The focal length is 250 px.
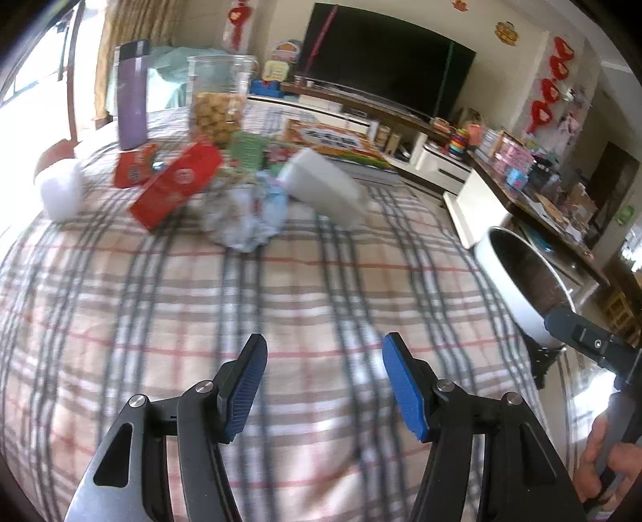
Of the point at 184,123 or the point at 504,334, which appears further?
the point at 184,123

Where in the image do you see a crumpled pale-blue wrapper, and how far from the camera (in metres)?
(249, 212), 0.167 metres

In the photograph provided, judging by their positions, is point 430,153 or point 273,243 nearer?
point 273,243

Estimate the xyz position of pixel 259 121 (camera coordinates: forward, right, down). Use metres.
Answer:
(0.423, -0.135, -0.314)

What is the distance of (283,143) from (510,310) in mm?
305

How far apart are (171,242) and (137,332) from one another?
0.080 metres

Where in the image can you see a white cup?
[60, 192]

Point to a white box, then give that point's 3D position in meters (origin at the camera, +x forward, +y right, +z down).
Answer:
(325, 185), at (0.190, 0.000, -0.073)

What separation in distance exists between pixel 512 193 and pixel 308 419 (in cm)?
120.8

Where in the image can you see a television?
[381, 60]

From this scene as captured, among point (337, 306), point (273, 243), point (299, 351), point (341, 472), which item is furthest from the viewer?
point (273, 243)

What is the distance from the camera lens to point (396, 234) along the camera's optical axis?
237mm

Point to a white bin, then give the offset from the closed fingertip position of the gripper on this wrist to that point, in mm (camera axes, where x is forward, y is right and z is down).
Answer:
(517, 289), offset (71, 201, -20)

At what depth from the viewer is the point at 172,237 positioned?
176 millimetres

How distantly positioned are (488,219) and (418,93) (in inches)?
41.25

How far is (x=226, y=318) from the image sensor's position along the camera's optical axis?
14.7 centimetres

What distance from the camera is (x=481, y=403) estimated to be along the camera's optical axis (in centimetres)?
6.5

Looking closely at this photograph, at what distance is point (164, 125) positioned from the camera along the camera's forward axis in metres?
0.351

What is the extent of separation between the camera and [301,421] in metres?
0.119

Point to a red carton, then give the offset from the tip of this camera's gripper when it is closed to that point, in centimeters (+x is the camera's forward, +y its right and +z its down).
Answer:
(176, 185), offset (1.3, -10.6, -9.9)

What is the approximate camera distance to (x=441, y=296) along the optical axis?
204mm

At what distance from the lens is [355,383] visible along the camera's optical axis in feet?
0.449

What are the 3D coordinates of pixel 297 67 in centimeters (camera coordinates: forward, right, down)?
(135.4, -21.4, -155.3)
